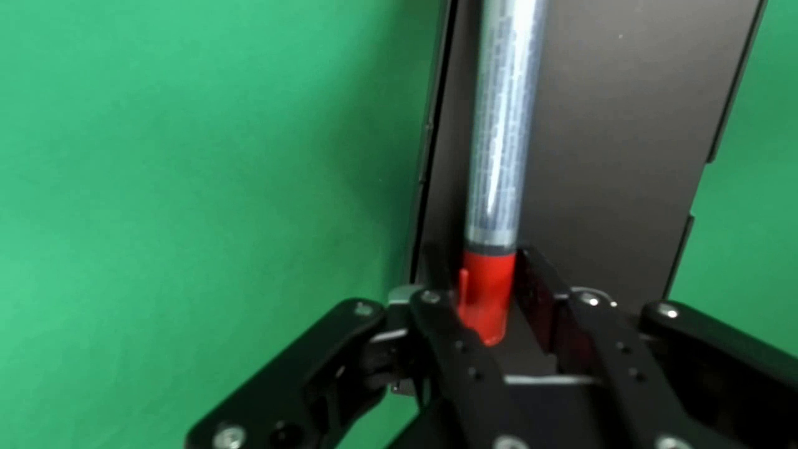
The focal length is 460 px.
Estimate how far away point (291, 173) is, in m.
0.242
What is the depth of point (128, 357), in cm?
28.0
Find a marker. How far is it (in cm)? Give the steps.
Pixel: (504, 137)
Edge pixels: (470, 168), (524, 173)
Span in the image = √((524 - 470)² + (173 - 168)²) = 54 px
Actual span ≈ 1.7 cm
Distance = focal length × actual span / span in the image = 460 × 1.7 / 54 = 14.5 cm
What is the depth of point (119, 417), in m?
0.294
